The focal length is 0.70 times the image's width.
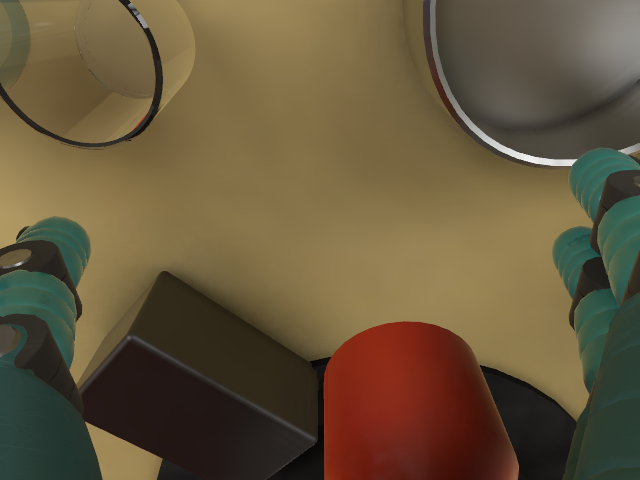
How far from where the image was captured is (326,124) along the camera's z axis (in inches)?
7.24

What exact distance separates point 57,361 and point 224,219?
127mm

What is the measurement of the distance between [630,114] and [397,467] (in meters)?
0.149

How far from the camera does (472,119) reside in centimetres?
16.9

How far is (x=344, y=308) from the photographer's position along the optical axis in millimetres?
231

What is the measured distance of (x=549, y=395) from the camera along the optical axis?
10.34 inches

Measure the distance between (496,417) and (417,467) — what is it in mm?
24

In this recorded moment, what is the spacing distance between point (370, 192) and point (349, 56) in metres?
0.057

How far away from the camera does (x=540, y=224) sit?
207 millimetres

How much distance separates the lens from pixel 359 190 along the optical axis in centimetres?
19.8

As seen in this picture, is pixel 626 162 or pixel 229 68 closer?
pixel 626 162

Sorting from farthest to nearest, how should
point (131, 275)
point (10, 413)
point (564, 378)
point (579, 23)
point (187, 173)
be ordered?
point (564, 378) > point (131, 275) > point (187, 173) > point (579, 23) > point (10, 413)

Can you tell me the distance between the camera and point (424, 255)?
0.706ft

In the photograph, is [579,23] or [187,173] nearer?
[579,23]

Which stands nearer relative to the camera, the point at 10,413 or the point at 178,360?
the point at 10,413

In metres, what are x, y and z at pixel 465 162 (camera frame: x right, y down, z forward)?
(0.061, -0.033, 0.192)

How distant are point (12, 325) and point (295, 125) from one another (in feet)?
0.418

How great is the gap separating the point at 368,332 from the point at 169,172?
120 millimetres

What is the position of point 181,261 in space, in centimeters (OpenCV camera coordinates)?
(-6.6, 1.0, 21.7)

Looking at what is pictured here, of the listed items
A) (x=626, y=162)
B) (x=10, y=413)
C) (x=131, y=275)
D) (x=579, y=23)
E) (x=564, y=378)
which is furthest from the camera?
(x=564, y=378)

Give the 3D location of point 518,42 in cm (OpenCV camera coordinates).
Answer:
(7.2, -7.1, 16.5)

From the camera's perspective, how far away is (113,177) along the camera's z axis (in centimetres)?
19.6

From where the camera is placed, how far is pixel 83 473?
62 mm
